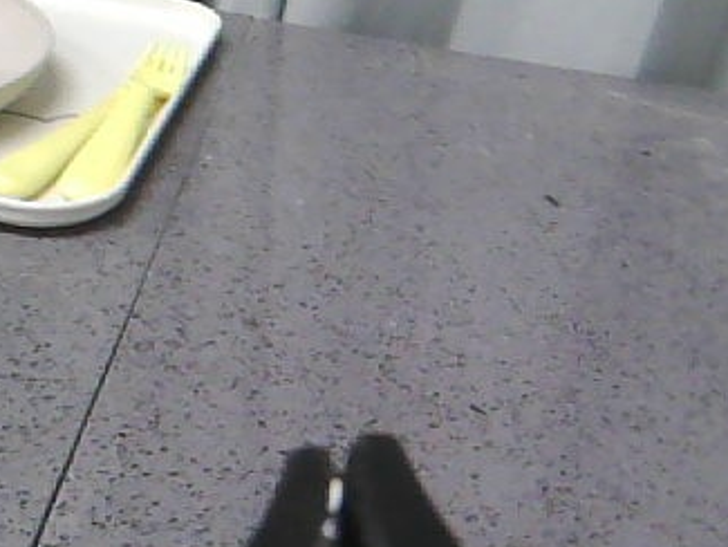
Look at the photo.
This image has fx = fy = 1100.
- the spot at pixel (381, 137) camera range (metres): 0.546
- the spot at pixel (122, 487) distance from lens (metres): 0.313
- estimated depth of the spot at pixel (84, 104) (metres): 0.520
- depth reading for the spot at pixel (334, 1) (metres): 0.679
- 3D dist the spot at pixel (381, 137) to the spot at pixel (122, 487) (metres): 0.277
- the spot at pixel (334, 1) to the spot at pixel (572, 301) dist (metres): 0.314
- depth reading for the spot at pixel (722, 350) (metres): 0.431
- the spot at pixel (572, 301) range from camera (metres): 0.443
